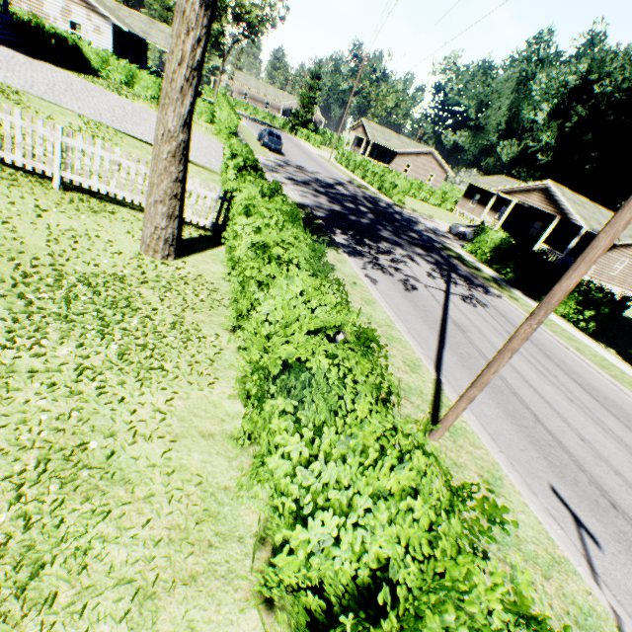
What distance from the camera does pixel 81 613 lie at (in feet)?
8.22

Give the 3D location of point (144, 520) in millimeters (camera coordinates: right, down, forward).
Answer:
(-1726, 2064, 3184)

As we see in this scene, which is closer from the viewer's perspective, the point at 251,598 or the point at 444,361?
the point at 251,598

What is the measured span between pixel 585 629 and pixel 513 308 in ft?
44.0

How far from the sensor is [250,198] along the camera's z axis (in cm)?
663

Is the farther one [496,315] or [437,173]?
[437,173]

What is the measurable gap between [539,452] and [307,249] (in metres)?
6.22

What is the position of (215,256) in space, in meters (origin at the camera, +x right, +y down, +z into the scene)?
(-2.68, -1.60, 8.46)

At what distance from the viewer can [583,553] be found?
4.79 metres

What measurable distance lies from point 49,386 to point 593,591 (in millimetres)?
7528

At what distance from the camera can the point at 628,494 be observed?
6348mm

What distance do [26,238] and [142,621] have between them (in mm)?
6624

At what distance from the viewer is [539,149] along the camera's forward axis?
47.4 metres

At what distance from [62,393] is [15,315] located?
1576 millimetres

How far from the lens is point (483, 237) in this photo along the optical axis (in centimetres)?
2147

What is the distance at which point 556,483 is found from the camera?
19.2 ft

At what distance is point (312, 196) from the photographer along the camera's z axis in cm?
1969

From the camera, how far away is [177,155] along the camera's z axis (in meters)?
6.25

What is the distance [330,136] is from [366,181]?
126 ft

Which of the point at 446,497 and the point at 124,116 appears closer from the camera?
the point at 446,497

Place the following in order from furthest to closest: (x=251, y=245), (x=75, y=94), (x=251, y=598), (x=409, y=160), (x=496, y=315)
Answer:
(x=409, y=160) → (x=75, y=94) → (x=496, y=315) → (x=251, y=245) → (x=251, y=598)

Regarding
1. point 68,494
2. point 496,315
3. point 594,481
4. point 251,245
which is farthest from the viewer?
point 496,315

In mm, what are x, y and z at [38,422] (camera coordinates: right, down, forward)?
(-3132, 1196, 3561)
